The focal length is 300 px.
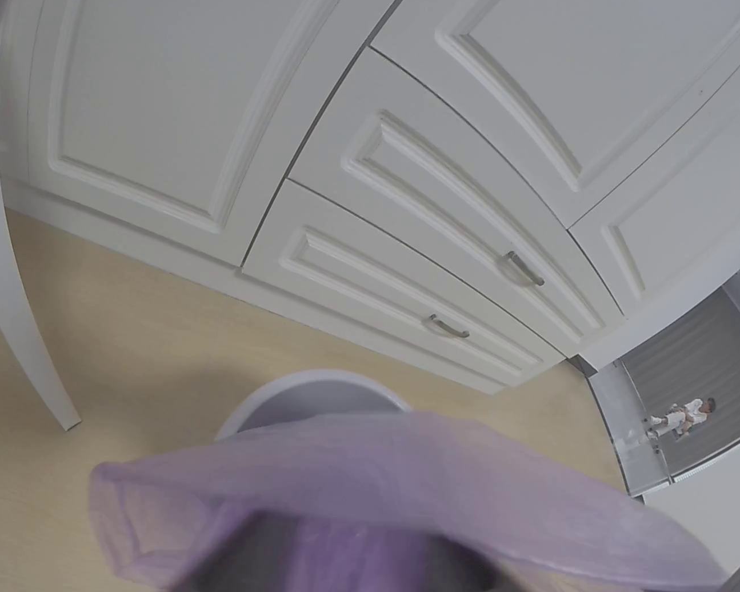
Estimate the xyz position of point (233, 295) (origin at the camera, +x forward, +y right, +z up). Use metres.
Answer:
(0.515, -0.251, 0.006)

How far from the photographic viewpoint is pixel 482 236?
44.8 centimetres

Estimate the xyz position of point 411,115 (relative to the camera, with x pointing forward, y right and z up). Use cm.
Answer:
(32.5, 5.1, 21.2)

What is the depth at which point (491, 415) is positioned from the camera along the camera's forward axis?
2.661 ft

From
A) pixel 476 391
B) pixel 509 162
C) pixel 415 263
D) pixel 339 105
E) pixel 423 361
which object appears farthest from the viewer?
pixel 476 391

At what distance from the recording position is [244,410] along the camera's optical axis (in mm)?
177

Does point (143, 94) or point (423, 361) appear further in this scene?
point (423, 361)

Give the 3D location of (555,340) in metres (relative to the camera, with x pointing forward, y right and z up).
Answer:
(0.653, 0.452, -0.097)

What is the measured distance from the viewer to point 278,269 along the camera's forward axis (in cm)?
47.2

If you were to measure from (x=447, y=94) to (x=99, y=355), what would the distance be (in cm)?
55.8

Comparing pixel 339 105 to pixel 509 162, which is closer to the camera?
pixel 339 105

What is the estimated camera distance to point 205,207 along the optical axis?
38.5 centimetres

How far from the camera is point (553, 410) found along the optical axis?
115.0 cm

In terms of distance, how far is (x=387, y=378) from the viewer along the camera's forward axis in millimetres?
637

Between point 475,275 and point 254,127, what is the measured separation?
0.402m

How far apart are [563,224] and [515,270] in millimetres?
112

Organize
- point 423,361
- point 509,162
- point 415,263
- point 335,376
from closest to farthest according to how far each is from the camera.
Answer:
point 335,376, point 509,162, point 415,263, point 423,361

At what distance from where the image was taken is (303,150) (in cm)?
34.6

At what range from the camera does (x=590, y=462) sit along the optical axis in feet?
3.678

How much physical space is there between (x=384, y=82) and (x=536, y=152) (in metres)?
0.216

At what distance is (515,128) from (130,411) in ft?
2.015

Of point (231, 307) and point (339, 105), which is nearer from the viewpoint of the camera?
point (339, 105)

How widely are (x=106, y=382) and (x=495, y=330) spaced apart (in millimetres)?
705
